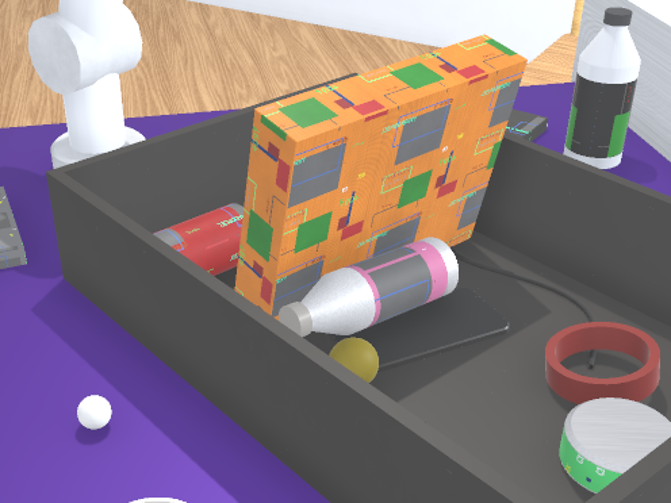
Q: I'm checking: the box at pixel <372, 166> further than 63 cm from the camera? Format: JSON
A: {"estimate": true}
Q: I'm checking: the phone at pixel <432, 329> further than 200 cm from the camera? Format: JSON
A: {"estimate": false}
Q: I'm checking: point <386, 498> further than 40 cm from the camera? Format: JSON
A: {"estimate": true}
Q: I'm checking: the ball at pixel <357, 357> further than 110 cm from the camera? Format: JSON
A: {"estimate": false}
Q: I'm checking: point <544, 322> further than 200 cm from the camera? Format: JSON
A: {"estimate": false}
Q: I'm checking: point <624, 500> further than 30 cm from the camera? Format: JSON
A: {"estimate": true}
